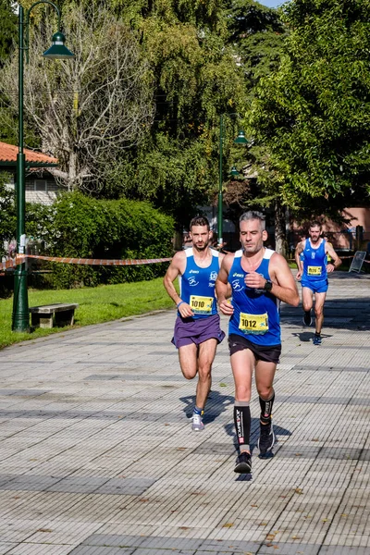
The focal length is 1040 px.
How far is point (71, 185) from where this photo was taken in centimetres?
3884

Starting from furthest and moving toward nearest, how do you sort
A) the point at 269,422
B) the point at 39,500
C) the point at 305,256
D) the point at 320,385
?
1. the point at 305,256
2. the point at 320,385
3. the point at 269,422
4. the point at 39,500

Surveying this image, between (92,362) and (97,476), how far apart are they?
21.4 feet

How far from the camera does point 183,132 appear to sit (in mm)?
41781

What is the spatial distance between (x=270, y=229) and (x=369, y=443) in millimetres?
60283

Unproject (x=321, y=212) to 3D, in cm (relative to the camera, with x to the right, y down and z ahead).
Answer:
(251, -120, 1912)

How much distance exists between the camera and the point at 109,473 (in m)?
7.27

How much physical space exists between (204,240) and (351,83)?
866 cm

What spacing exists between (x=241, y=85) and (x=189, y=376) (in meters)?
34.3

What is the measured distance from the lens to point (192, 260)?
9.09 m

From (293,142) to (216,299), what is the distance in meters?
9.13

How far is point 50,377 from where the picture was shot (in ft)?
39.7

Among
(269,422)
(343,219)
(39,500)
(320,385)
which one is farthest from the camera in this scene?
(343,219)

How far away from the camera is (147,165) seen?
39.5 m

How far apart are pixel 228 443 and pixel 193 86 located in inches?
1287

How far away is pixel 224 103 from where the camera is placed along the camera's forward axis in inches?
1649

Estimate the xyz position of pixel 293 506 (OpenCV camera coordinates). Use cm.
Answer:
(66, 139, 630)

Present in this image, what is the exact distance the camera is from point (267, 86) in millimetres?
18469

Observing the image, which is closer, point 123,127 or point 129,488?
point 129,488

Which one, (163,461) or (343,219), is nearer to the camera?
(163,461)

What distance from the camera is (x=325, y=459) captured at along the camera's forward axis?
7.66m

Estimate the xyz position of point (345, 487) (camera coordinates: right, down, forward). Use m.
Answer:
(1.05, 1.37, 6.80)
